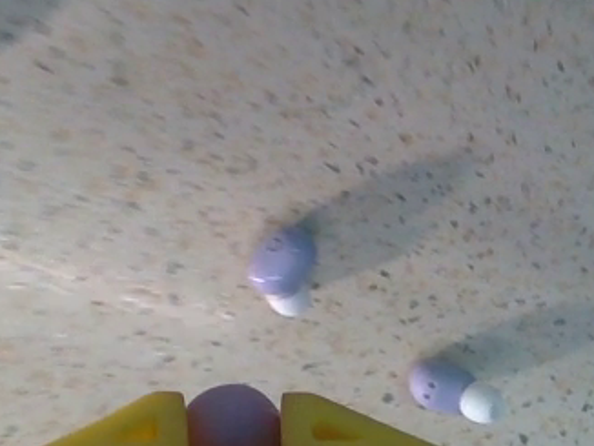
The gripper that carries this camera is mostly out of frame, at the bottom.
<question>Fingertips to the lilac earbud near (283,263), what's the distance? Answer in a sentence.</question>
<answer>The gap between the jaw tips and the lilac earbud near (283,263) is about 10.8 cm.</answer>
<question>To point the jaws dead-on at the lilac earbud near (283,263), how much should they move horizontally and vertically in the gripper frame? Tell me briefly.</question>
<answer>Shift 1.4 cm to the right and 4.0 cm down.</answer>
